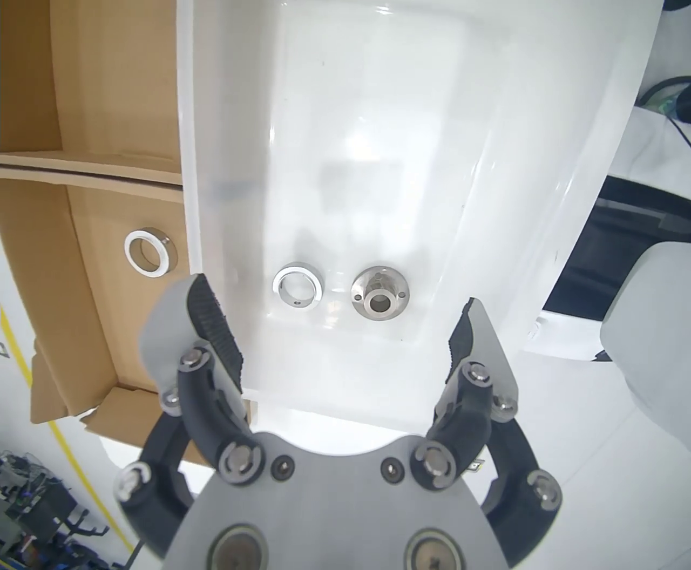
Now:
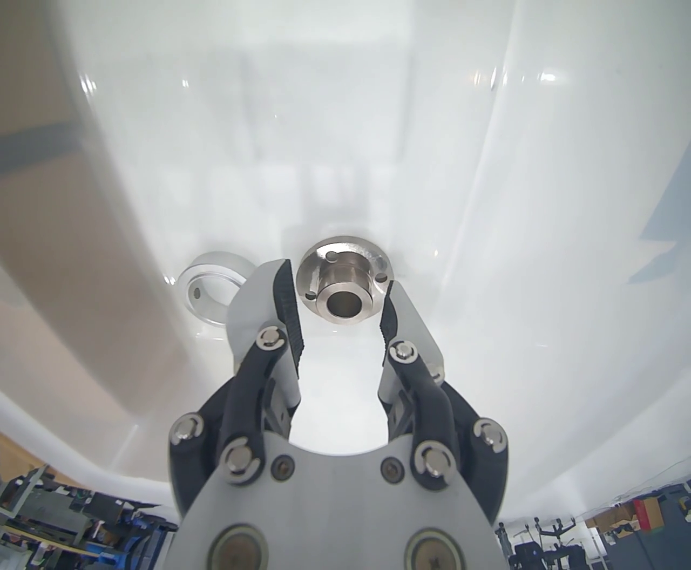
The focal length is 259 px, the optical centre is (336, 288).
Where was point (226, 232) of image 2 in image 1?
[312, 252]
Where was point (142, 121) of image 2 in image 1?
[290, 189]
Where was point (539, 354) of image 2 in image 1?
hidden
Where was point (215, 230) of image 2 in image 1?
[306, 250]
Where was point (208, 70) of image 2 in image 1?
[331, 175]
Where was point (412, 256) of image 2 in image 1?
[414, 285]
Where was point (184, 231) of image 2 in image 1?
[288, 247]
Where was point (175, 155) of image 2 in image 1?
[300, 208]
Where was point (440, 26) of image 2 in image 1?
[441, 177]
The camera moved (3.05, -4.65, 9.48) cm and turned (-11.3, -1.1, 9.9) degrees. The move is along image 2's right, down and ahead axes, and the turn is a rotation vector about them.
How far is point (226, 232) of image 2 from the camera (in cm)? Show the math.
Same point in image 1: (312, 252)
Lens distortion: small
With the camera's turn undone = (312, 252) rotated by (11.3, 1.1, -9.9) degrees = (305, 203)
Disparity in x = 305 - 226 = 79 px
Pixels from centre = 305 - 336 = -31 px
Depth = (focal length * move right - pixels from centre * move ahead) / disparity = (259 * 3.05 - (-31) * 9.48) / 79 = (789.95 - (-293.88)) / 79 = 1083.83 / 79 = 13.7 cm
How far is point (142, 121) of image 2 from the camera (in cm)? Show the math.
Same point in image 1: (290, 189)
Lens distortion: too large to triangulate
Depth ~ 10.5 cm
